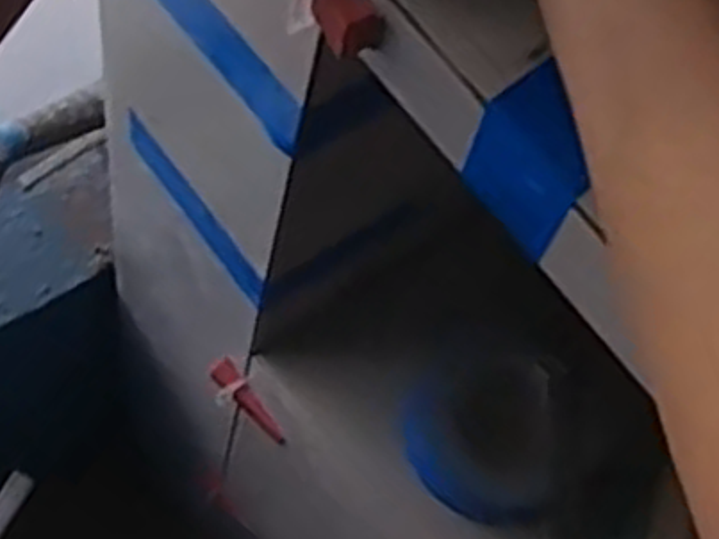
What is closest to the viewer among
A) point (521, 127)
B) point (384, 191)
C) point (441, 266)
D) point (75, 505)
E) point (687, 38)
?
point (687, 38)

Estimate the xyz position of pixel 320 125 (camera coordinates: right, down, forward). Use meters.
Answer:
(-0.019, -0.066, 0.537)

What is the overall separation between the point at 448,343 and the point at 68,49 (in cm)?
44.5

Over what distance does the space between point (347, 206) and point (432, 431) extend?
205 mm

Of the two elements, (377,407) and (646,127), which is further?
(377,407)

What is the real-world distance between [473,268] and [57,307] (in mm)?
440

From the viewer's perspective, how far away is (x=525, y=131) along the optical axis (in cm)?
39.5

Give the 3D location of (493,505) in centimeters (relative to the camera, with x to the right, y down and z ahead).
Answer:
(8.7, 15.6, 76.8)

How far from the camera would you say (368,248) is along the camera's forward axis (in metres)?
0.763

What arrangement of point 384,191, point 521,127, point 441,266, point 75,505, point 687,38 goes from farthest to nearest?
point 75,505
point 441,266
point 384,191
point 521,127
point 687,38

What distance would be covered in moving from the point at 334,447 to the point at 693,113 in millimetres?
556

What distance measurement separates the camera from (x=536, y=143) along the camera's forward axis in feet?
1.291

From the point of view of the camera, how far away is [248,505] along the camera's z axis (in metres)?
1.083

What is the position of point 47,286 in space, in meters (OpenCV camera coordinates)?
(-0.277, 0.015, 1.011)

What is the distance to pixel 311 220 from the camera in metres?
0.632

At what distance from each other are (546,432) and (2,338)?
506 millimetres

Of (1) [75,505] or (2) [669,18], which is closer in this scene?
(2) [669,18]

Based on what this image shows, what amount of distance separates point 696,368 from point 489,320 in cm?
45.6

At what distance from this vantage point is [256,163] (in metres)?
0.663

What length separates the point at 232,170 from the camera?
67.6cm

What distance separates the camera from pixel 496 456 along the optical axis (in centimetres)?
76.0

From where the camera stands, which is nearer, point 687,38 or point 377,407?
point 687,38

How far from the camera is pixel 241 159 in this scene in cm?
67.1
